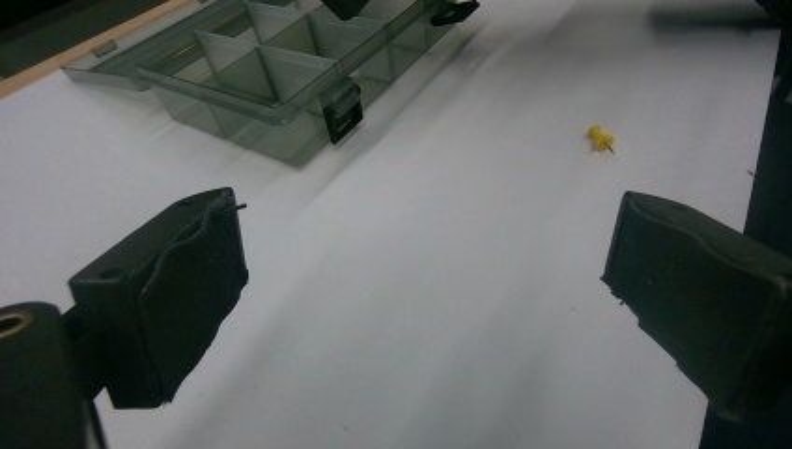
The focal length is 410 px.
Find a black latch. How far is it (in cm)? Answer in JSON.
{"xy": [342, 107], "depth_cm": 22.4}
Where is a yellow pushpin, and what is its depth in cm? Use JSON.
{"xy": [604, 141], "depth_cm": 21.1}
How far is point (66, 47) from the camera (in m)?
1.386
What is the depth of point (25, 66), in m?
1.313
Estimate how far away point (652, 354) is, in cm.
14.4
